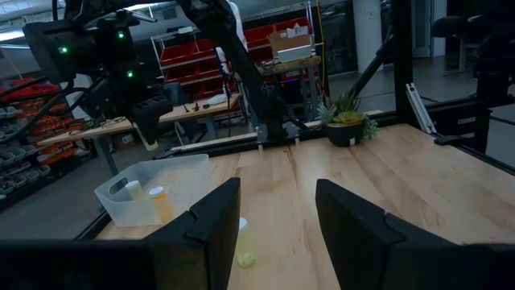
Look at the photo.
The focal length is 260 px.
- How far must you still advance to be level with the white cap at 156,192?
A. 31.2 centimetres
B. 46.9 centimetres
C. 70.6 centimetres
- A
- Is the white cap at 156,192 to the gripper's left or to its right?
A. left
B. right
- A
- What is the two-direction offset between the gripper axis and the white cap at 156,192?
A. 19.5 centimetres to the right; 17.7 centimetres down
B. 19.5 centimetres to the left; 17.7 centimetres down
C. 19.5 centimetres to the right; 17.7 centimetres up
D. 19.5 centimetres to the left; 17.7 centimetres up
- B
